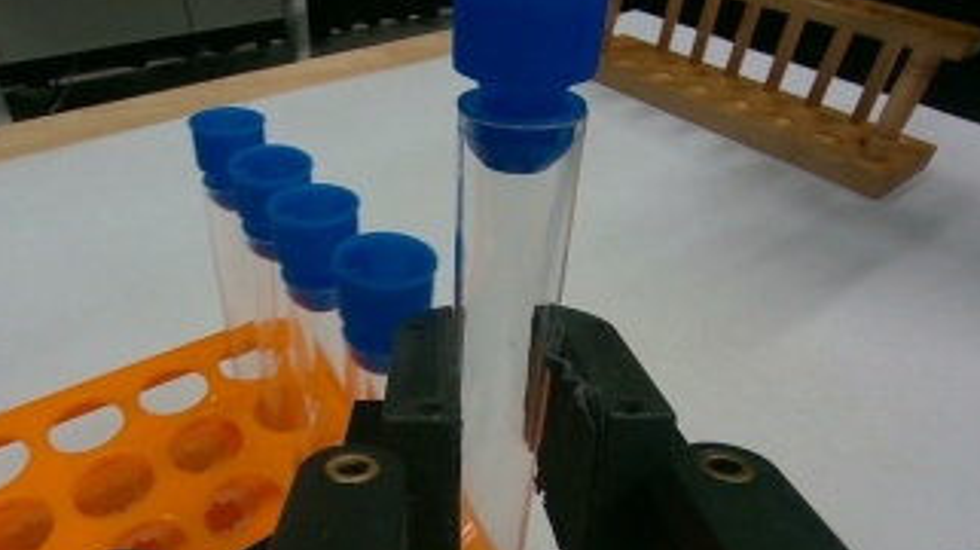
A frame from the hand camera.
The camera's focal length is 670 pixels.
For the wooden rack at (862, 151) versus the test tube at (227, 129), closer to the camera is the test tube.
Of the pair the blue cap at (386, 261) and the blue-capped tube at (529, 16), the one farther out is the blue cap.
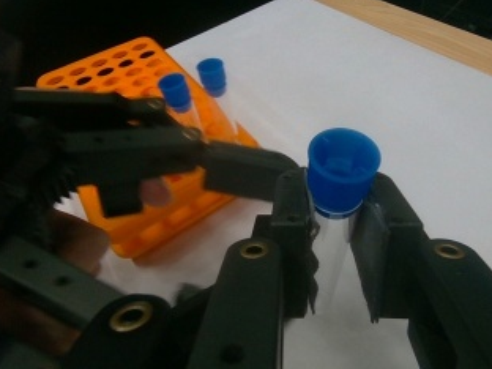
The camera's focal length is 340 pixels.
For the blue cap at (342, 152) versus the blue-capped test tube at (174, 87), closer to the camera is the blue cap.
